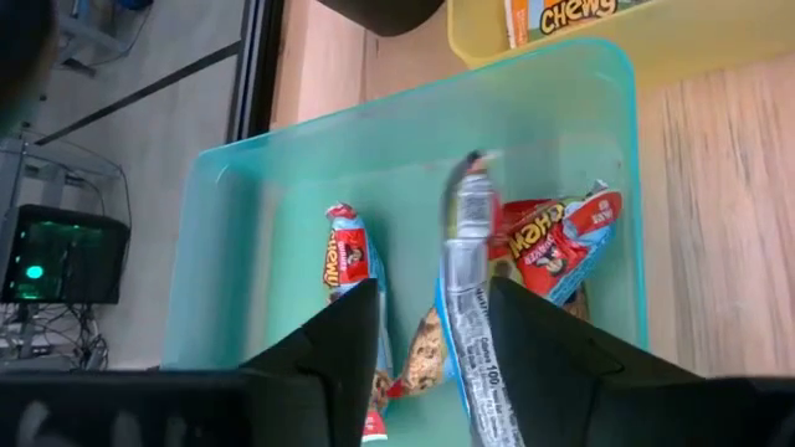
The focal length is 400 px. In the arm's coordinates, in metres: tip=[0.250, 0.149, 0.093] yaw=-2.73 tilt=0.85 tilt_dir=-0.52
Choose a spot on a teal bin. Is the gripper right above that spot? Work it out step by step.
Teal bin: at (539, 109)
Going straight down, the gripper lands at: (543, 320)
Offset right in the image ~ 0.018 m
Offset up in the image ~ 0.088 m
Image right, in the arm's axes = (cos(yaw), sin(yaw)) = (cos(-2.73), sin(-2.73)) = (-0.916, -0.400)
Image up, in the arm's axes = (-sin(yaw), cos(yaw)) = (0.400, -0.916)
Move = offset right * image right + offset up * image up = 0.018 * (-0.916, -0.400) + 0.088 * (0.400, -0.916) = (0.019, -0.088) m
Goal = tip + move = (0.250, 0.149) + (0.019, -0.088) = (0.269, 0.061) m
Length of the move = sqrt(0.019**2 + (-0.088)**2) = 0.090 m
Lined up (within 0.02 m)? 0.090 >= 0.02, so no
